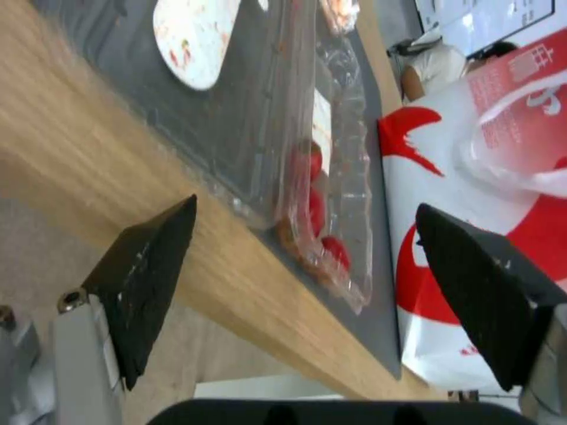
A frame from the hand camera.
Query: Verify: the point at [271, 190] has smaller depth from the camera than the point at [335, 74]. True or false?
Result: true
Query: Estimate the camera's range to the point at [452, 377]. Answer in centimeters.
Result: approximately 33.3 cm
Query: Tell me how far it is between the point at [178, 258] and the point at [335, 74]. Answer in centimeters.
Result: approximately 24.7 cm
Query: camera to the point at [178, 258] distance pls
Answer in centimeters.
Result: approximately 10.6 cm
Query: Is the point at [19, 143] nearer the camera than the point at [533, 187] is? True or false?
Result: true
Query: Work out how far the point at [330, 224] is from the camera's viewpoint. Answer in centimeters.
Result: approximately 22.4 cm
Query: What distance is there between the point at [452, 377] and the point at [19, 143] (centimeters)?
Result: approximately 40.4 cm
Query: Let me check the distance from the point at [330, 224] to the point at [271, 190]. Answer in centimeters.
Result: approximately 6.6 cm
